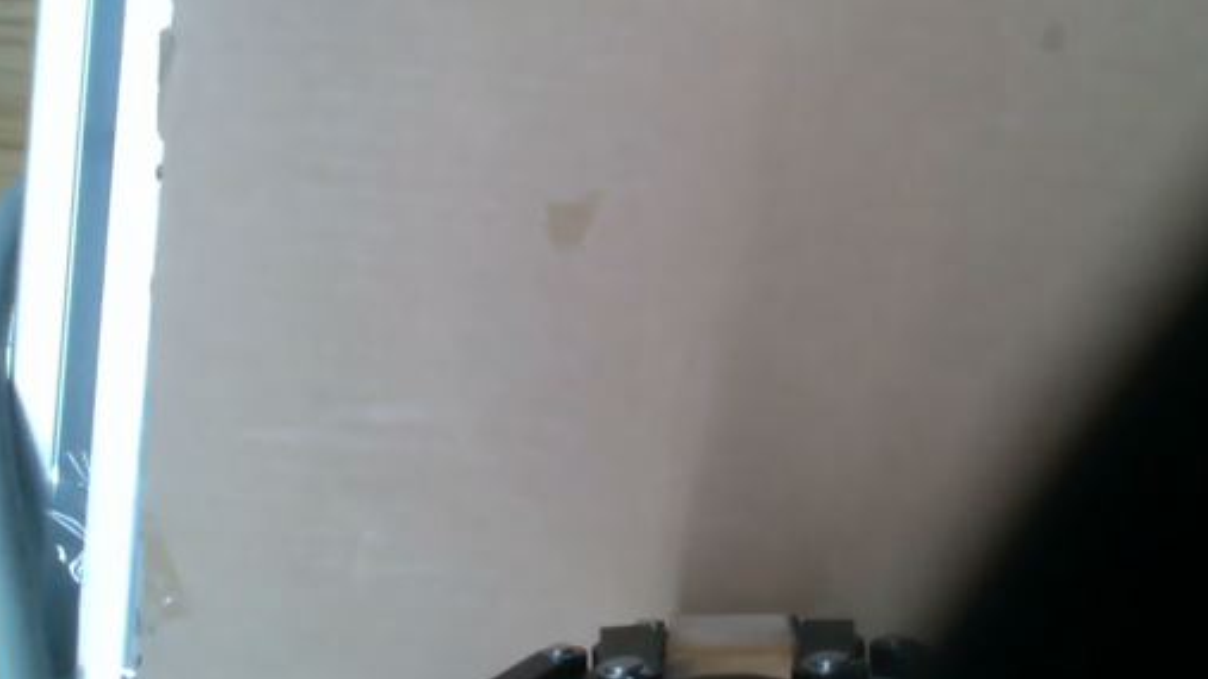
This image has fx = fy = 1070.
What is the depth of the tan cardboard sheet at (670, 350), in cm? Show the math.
True size ≈ 24.9 cm
Opposite edges: (153, 350), (1116, 350)
Size in the image = 1116 - 153 = 963 px
Distance = focal length × true size / size in the image = 1070 × 24.9 / 963 = 27.7 cm
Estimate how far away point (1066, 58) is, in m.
0.281
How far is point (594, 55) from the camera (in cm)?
27.7
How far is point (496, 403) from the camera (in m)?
0.278
